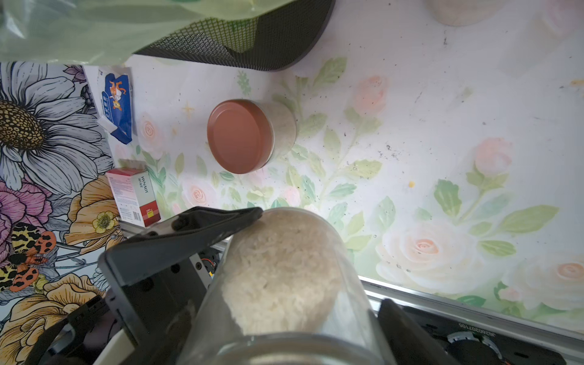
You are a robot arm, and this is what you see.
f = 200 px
How far away does point (452,316) sit from the point where this was shot (millimeters)? 318
What's the 3D distance point (312,26) to point (214,186) (millimeters)? 321
What's the spatial distance between point (384,307) and point (447,328) (millimeters)? 349
How far from the camera would you say point (384,307) is (millimeters)? 89
Please tell me the depth of point (309,188) as seen from the camera. I need it in millimeters. 355
Pick the farther one: point (447,328) or point (214,186). point (214,186)
